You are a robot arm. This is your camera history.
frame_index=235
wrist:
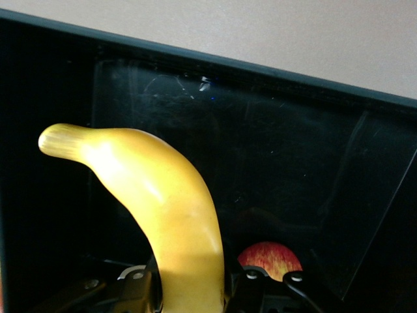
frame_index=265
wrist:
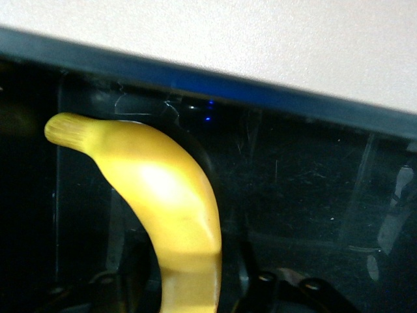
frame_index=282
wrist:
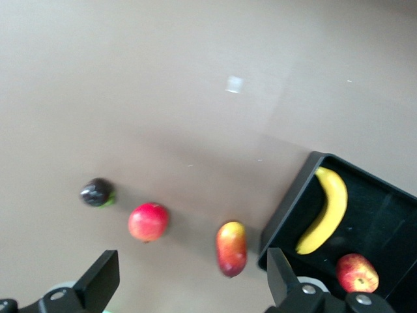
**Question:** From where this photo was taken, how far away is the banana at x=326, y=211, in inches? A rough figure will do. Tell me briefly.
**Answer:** Estimated at 19 inches.

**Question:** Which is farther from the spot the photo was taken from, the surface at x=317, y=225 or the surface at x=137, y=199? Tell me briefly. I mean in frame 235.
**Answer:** The farther one is the surface at x=317, y=225.

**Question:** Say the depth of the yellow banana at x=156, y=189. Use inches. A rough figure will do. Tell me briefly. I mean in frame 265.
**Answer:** Around 4 inches.

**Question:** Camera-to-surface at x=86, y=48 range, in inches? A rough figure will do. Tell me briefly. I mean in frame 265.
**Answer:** Roughly 5 inches.

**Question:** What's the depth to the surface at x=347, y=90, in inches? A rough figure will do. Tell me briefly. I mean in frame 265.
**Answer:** 5 inches from the camera.

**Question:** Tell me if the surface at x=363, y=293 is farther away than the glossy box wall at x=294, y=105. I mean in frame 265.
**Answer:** Yep.

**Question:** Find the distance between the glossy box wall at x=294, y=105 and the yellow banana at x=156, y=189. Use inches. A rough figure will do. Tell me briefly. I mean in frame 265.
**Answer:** approx 3 inches

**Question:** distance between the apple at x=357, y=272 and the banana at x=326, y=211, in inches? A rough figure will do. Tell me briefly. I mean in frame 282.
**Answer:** Around 5 inches.

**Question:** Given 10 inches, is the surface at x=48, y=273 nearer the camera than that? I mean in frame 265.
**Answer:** Yep.

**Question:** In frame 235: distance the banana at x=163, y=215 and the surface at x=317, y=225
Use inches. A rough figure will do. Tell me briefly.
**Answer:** Approximately 8 inches.

